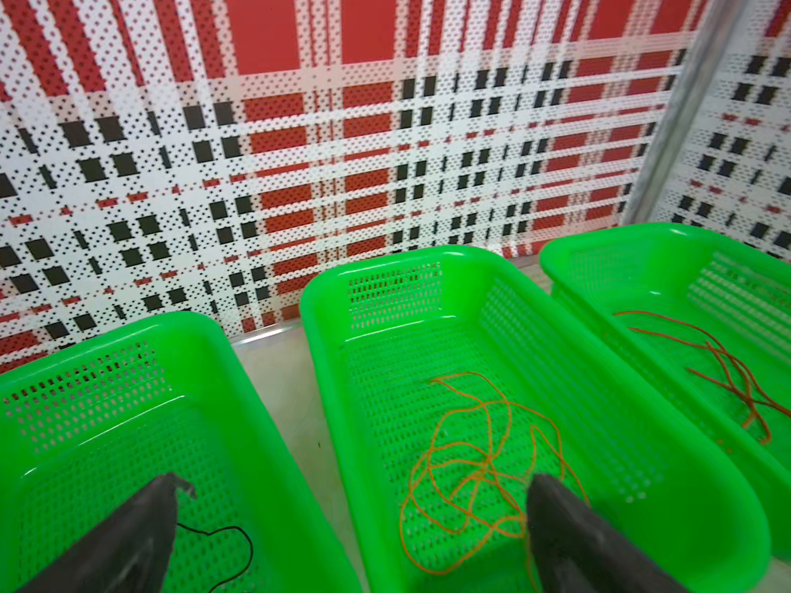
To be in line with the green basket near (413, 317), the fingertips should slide 9 centimeters right.
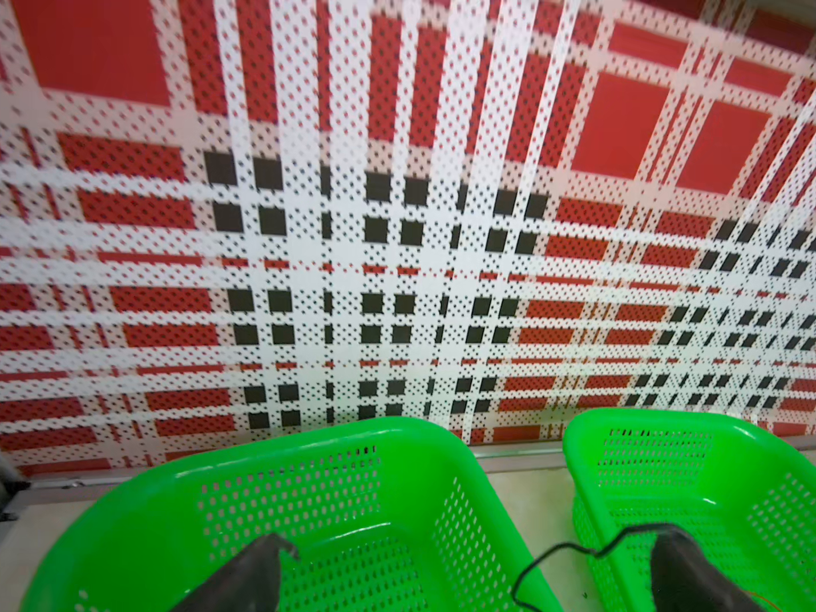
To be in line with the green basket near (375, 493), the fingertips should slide 8 centimeters left.
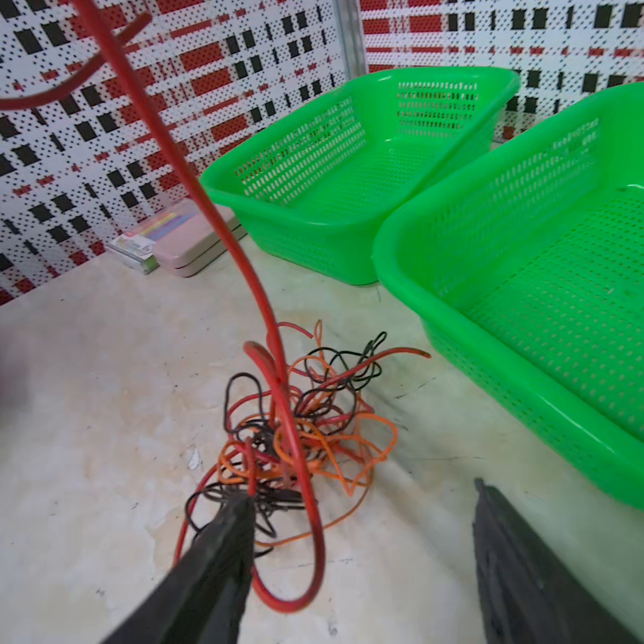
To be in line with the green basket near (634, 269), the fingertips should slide 25 centimeters right.
